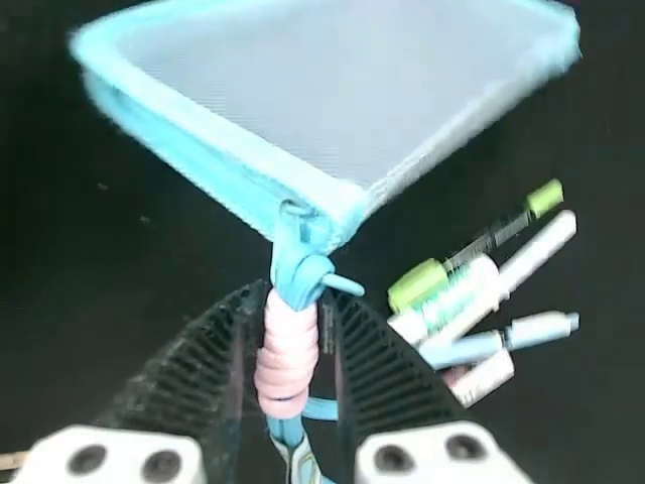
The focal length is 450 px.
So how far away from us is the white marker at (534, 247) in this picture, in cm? Around 30.8 cm.
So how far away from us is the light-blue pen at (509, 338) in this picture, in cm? Around 30.9 cm.
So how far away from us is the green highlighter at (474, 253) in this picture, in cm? Around 29.9 cm.
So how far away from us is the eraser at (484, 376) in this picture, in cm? Around 30.7 cm.
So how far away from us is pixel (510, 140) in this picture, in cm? Around 29.8 cm.
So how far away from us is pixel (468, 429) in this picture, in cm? Around 8.1 cm.
